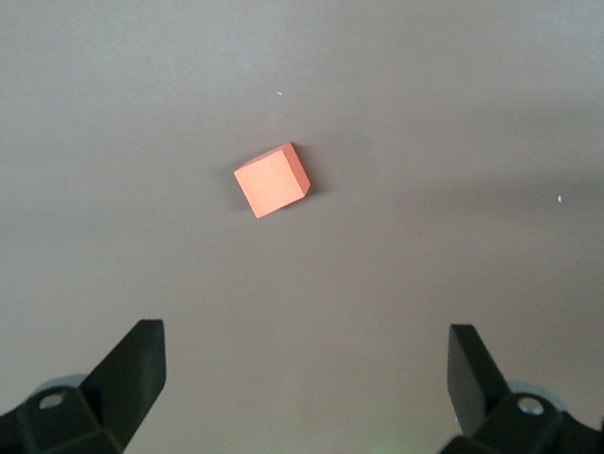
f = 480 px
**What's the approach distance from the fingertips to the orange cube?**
36.4 centimeters.

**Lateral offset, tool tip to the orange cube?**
Left: 6.0 centimeters.

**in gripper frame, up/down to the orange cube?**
Up: 1.4 centimeters.

